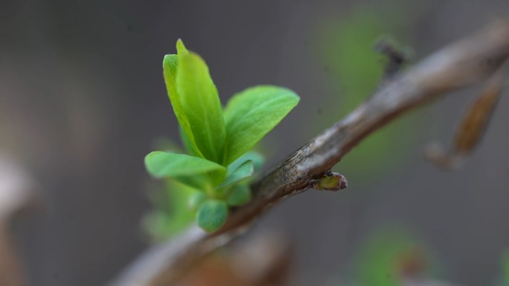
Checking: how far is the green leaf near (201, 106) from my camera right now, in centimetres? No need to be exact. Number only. 12
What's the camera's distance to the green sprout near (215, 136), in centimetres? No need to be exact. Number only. 12
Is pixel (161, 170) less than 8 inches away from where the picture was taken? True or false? True.
